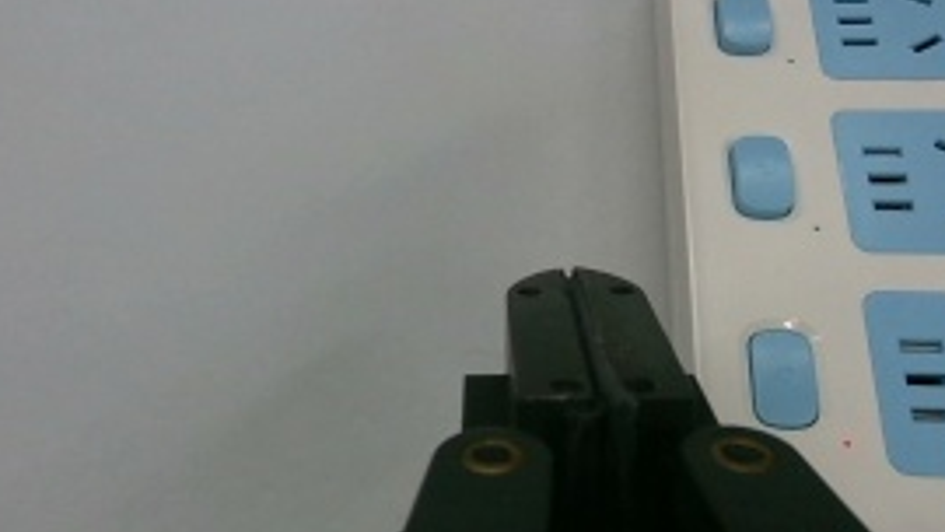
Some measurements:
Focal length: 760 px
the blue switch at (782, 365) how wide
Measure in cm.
1.1 cm
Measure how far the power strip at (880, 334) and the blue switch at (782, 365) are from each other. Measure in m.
0.019 m
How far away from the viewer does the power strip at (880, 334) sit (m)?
0.140 m
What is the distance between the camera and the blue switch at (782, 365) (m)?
0.140 m
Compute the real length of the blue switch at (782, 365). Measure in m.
0.018 m
